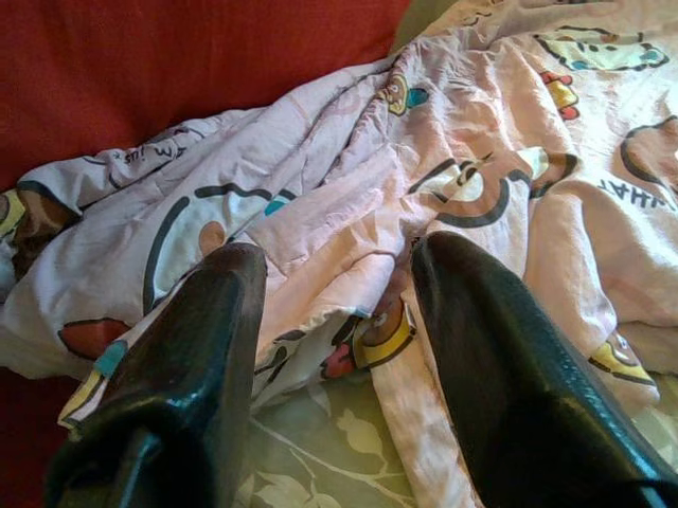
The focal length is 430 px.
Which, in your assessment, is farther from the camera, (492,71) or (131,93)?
(492,71)

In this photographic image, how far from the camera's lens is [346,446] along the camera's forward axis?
33.4 centimetres

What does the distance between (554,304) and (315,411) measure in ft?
0.695

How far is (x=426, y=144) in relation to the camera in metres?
0.557

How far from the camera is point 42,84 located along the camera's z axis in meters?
0.341

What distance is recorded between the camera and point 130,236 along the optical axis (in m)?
0.387

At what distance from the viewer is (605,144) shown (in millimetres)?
566

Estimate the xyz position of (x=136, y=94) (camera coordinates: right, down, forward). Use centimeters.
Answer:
(-20.0, -15.4, 42.5)

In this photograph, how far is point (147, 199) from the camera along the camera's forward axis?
0.417 m

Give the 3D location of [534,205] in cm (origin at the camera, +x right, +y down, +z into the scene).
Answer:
(18.4, -3.9, 39.0)

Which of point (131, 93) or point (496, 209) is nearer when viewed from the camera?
point (496, 209)

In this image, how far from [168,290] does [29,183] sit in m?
0.156

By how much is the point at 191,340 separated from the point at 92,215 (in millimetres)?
405

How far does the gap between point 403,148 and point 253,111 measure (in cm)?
19.6

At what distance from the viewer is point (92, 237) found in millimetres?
395

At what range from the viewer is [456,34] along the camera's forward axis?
0.729 meters
